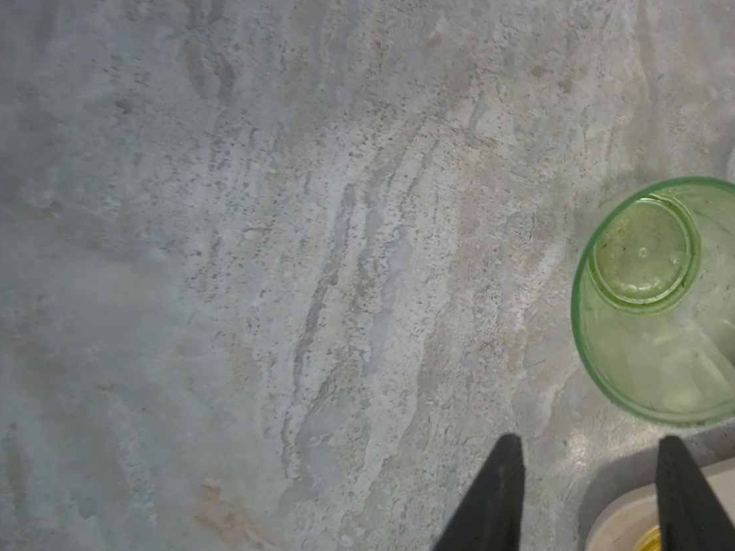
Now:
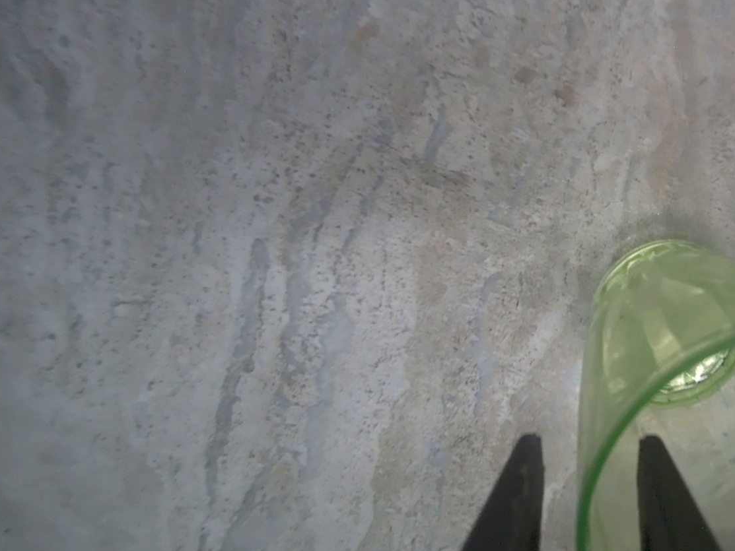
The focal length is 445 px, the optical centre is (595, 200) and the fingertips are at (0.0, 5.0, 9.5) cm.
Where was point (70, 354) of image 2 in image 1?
[209, 267]
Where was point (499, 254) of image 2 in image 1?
[518, 198]
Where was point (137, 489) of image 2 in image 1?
[242, 378]
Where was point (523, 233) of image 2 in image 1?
[535, 183]
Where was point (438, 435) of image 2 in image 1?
[469, 340]
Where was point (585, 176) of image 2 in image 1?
[579, 142]
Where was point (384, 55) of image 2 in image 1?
[444, 57]
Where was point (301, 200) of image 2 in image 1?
[381, 156]
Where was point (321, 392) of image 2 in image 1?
[384, 302]
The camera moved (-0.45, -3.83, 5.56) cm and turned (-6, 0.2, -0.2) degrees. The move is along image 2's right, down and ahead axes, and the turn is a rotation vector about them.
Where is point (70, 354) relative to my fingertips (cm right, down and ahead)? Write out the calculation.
Same point in image 1: (209, 267)
Lens distortion: small
Without the rotation = (209, 267) rotated by (6, -0.2, 0.2) degrees = (210, 219)
Parallax in x = 210 - 70 = 140 px
Pixels from centre = 210 - 595 = -385 px
Depth = (focal length * move right - pixels from centre * move ahead) / parallax = (445 * (-0.45) - (-385) * 5.56) / 140 = (-200.25 - (-2140.6)) / 140 = 1940.35 / 140 = 13.9 cm
Right of the camera: about -16.5 cm
Down from the camera: about 4.5 cm
Offset = (right, down, depth) - fingertips = (-16.5, 4.5, 13.9) - (0.0, 5.0, 9.5) = (-16.5, -0.5, 4.4) cm
Between the fingers? no
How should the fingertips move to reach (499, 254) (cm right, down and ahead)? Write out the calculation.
Same point in image 1: (518, 198)
Lens distortion: small
Without the rotation = (518, 198) rotated by (6, -0.2, 0.2) degrees = (516, 151)
Parallax in y = 151 - 254 = -103 px
Pixels from centre = 151 - 200 = -49 px
Depth = (focal length * move down - pixels from centre * move ahead) / parallax = (445 * (-3.83) - (-49) * 5.56) / (-103) = (-1704.35 - (-272.44)) / (-103) = -1431.91 / (-103) = 13.9 cm
Right of the camera = (x - centre x) * depth / focal length = (499 - 595) * 13.9 / 445 = -3.0 cm
Down from the camera = (y - centre y) * depth / focal length = (254 - 200) * 13.9 / 445 = 1.7 cm
Offset = (right, down, depth) - fingertips = (-3.0, 1.7, 13.9) - (0.0, 5.0, 9.5) = (-3.0, -3.3, 4.4) cm
Between the fingers? no
